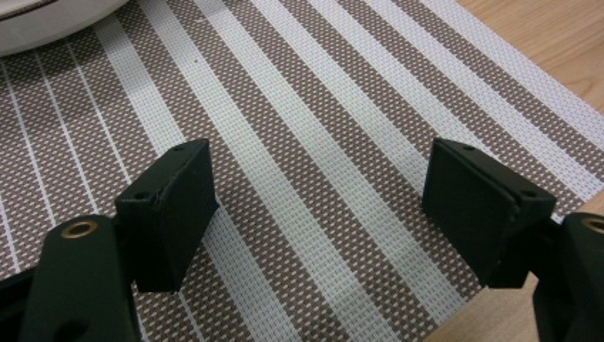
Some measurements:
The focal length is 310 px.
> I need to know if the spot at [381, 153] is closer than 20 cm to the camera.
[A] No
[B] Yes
B
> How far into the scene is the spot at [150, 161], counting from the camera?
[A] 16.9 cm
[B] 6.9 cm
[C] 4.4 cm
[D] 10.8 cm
D
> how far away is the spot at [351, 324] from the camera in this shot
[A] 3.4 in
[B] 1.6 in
A
